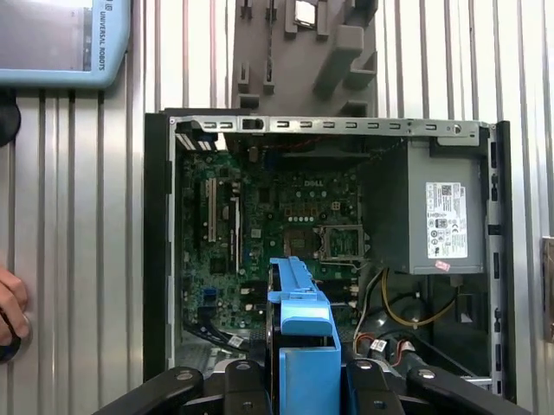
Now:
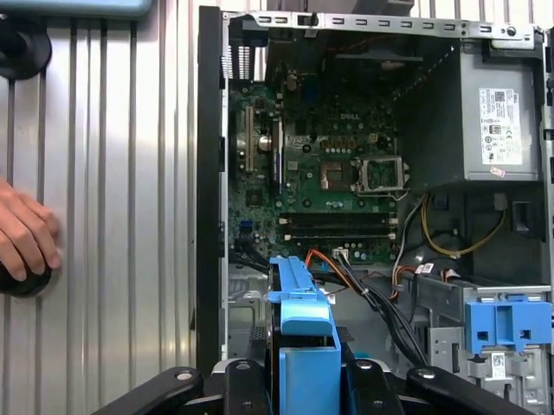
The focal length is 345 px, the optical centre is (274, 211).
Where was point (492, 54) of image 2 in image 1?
[439, 150]
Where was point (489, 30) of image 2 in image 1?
[434, 128]
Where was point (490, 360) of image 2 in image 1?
out of view
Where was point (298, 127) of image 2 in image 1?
[261, 195]
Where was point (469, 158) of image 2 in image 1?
[415, 253]
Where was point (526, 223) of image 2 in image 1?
[471, 314]
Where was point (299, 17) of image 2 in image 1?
[245, 121]
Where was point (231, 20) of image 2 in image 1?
[178, 124]
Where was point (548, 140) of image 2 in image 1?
[492, 235]
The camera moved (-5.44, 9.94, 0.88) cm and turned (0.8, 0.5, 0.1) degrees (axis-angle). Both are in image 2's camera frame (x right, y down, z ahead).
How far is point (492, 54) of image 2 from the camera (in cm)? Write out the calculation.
Match in image 1: (439, 150)
Lens distortion: small
With the camera's turn undone = (439, 150) rotated by (-0.8, -0.5, -0.1) degrees = (435, 155)
Parallax in y = 155 - 54 = 101 px
Pixels from centre = 155 - 211 = -56 px
Depth = (focal length × move down - pixels from centre × move ahead) / parallax = (345 × 9.94 - (-56) × 0.88) / 101 = (3429.3 - (-49.28)) / 101 = 3478.58 / 101 = 34.4 cm
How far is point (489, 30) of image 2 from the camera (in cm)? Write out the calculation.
Match in image 1: (434, 128)
Lens distortion: small
With the camera's turn undone = (434, 128) rotated by (-0.8, -0.5, -0.1) degrees = (430, 133)
Parallax in y = 133 - 30 = 103 px
Pixels from centre = 133 - 211 = -78 px
Depth = (focal length × move down - pixels from centre × move ahead) / parallax = (345 × 9.94 - (-78) × 0.88) / 103 = (3429.3 - (-68.64)) / 103 = 3497.94 / 103 = 34.0 cm
